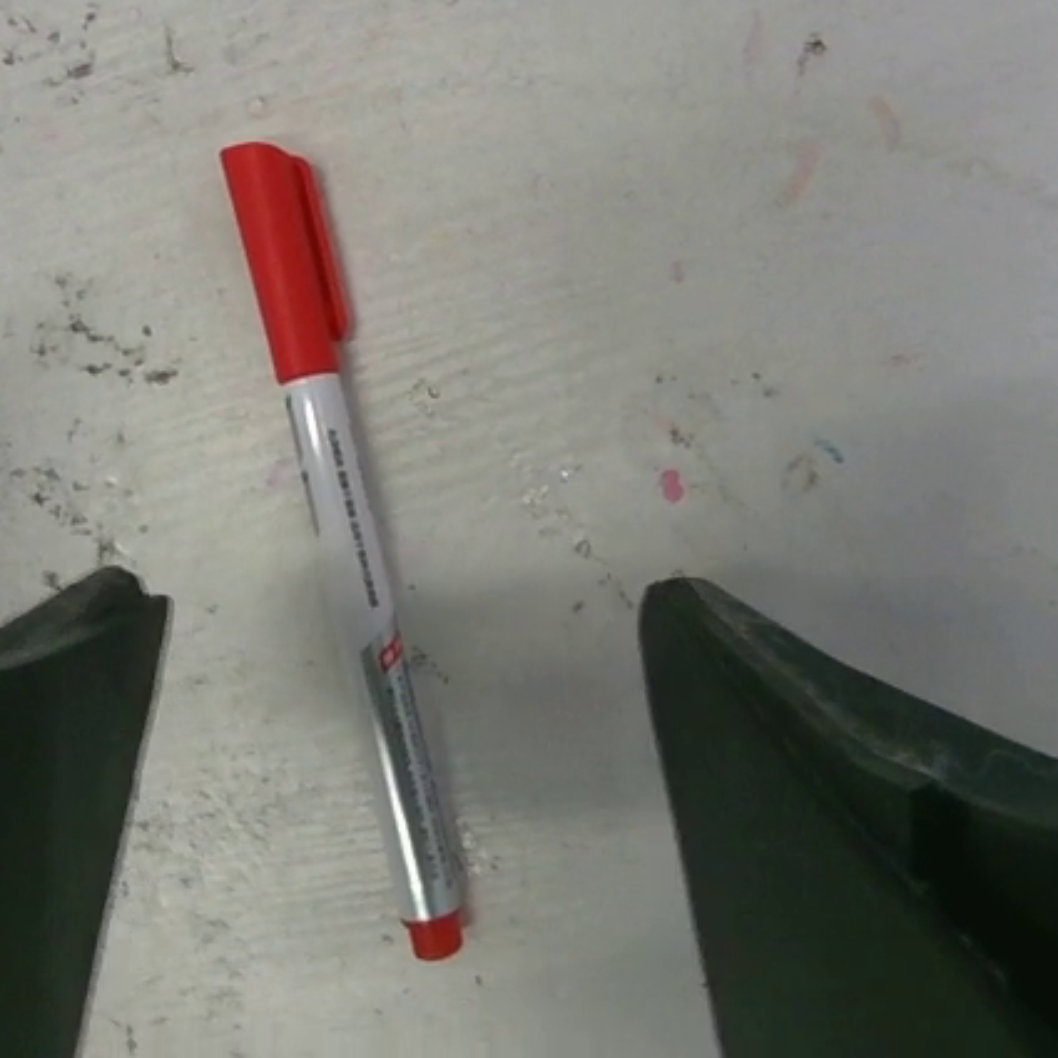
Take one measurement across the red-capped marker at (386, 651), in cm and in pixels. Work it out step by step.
True size ≈ 14.2 cm
Edges: (264, 143), (458, 949)
Apparent size = √((458 - 264)² + (949 - 143)²) = 829 px
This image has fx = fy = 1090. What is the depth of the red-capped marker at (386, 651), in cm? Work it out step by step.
Depth = focal length · true size / apparent size = 1090 · 14.2 / 829 = 18.7 cm
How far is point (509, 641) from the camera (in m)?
0.186
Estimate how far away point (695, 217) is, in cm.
18.0
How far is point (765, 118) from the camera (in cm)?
17.8
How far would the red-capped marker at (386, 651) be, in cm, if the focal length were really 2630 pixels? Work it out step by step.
Depth = focal length · true size / apparent size = 2630 · 14.2 / 829 = 45.0 cm
